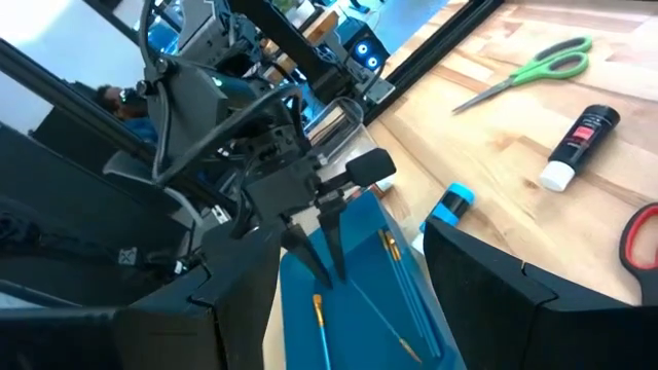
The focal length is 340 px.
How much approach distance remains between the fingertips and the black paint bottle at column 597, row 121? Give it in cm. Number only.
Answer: 25
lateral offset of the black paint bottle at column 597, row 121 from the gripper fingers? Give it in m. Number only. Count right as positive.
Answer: 0.27
